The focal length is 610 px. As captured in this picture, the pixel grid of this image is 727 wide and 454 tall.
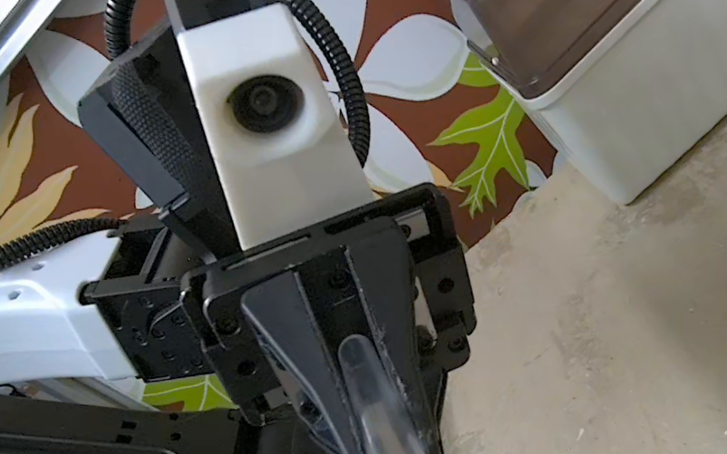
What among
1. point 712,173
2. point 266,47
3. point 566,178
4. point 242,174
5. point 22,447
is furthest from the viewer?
point 566,178

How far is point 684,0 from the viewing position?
42.6cm

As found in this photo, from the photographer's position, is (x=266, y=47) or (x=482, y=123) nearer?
(x=266, y=47)

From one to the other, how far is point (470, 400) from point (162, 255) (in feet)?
0.937

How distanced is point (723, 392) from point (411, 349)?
0.849ft

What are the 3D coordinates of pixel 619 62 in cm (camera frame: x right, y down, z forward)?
(18.8, -11.1, 44.0)

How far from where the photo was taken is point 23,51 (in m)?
0.577

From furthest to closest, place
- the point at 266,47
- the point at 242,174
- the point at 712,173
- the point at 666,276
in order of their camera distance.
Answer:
the point at 712,173 > the point at 666,276 > the point at 242,174 > the point at 266,47

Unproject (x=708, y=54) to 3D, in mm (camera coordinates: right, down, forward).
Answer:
(262, -122, 446)

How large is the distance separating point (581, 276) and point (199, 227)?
0.325 meters

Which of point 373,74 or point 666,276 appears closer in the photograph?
point 666,276

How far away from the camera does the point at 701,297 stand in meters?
0.391

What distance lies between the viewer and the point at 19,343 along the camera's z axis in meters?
0.332

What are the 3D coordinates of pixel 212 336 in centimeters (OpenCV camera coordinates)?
(-5.3, 3.9, 23.4)

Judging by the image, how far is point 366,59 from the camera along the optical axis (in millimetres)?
627

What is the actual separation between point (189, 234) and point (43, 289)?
7.9cm

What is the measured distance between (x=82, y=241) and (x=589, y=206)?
40.3cm

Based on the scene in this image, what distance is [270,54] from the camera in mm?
171

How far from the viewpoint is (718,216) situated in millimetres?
423

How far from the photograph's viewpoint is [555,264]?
20.93 inches

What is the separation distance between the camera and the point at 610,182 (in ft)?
1.607

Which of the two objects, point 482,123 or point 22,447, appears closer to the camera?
point 22,447

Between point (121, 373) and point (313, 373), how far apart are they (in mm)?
179
